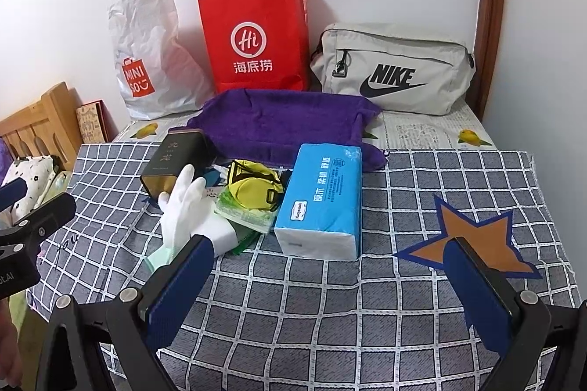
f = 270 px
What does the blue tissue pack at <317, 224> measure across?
Something like 0.090 m.
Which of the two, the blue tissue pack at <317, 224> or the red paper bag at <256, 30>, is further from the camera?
The red paper bag lies farther out.
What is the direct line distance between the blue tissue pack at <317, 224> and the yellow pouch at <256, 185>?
Close to 0.098 m.
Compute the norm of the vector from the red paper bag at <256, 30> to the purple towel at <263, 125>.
Straight line: 0.214 m.
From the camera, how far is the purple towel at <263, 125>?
Close to 0.537 m.
